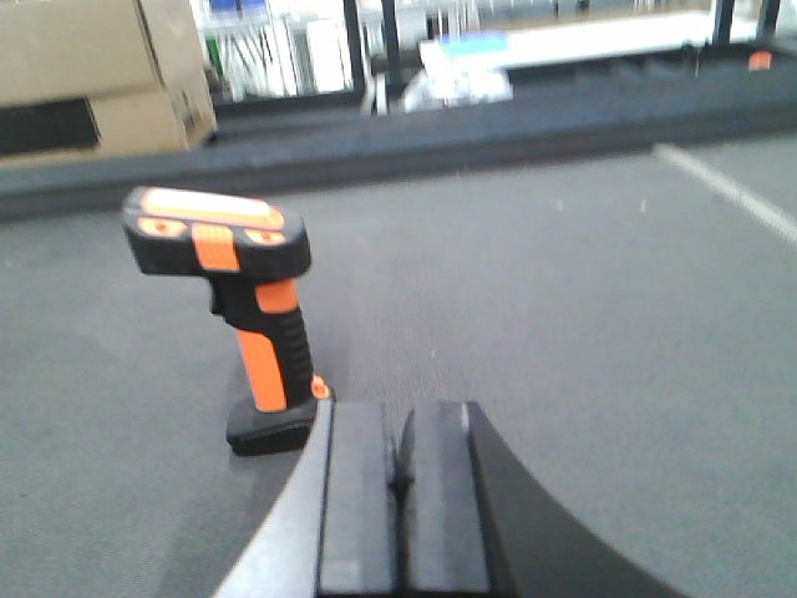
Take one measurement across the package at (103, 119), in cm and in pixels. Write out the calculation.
Real size ~ 8.5 cm
Endpoints: (99, 97), (110, 156)
Apparent size = sqrt((110 - 99)**2 + (156 - 97)**2) = 60 px
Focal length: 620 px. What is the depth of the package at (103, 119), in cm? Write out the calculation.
Distance = focal length * real size / apparent size = 620 * 8.5 / 60 = 87.8 cm
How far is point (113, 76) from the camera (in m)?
0.875
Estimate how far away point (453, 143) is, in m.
0.891
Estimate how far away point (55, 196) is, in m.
0.924
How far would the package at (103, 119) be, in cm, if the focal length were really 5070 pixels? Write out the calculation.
Distance = focal length * real size / apparent size = 5070 * 8.5 / 60 = 718.2 cm
